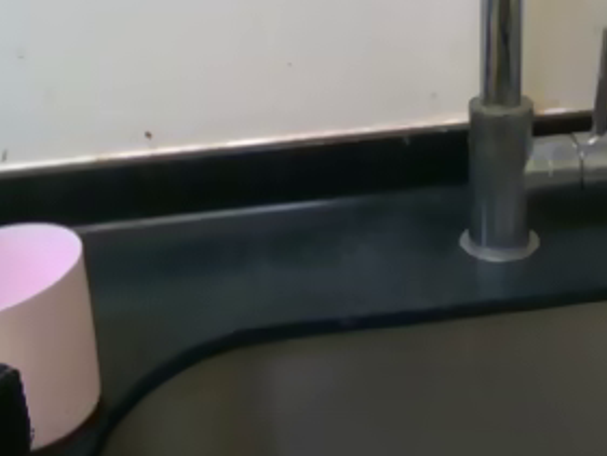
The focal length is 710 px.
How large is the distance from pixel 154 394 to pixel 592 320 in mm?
277

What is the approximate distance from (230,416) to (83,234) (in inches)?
8.52

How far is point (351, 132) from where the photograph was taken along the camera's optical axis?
0.581m

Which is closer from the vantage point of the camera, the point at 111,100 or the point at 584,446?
the point at 584,446

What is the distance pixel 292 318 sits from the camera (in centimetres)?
45.1

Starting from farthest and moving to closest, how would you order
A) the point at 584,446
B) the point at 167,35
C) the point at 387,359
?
the point at 167,35
the point at 387,359
the point at 584,446

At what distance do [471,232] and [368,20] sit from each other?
18.7 cm

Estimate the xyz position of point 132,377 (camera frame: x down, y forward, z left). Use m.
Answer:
(0.083, 0.418, 0.095)

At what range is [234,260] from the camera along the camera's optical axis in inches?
20.36

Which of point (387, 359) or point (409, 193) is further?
point (409, 193)

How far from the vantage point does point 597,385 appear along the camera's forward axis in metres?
0.427

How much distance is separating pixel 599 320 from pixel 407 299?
128 millimetres

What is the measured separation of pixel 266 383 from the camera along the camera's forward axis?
45.1cm

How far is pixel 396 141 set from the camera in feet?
1.872

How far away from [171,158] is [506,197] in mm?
267

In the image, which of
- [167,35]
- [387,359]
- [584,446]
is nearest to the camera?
[584,446]

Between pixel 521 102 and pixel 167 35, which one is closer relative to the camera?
pixel 521 102

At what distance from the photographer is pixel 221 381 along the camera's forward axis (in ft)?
1.472

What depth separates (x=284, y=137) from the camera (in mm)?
586

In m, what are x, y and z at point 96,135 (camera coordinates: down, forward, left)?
(-0.076, 0.581, 0.165)

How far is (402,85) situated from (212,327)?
0.838 ft

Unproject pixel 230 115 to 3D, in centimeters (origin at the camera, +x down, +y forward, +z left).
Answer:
(-9.2, 57.8, 5.8)

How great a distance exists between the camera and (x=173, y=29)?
21.42 inches
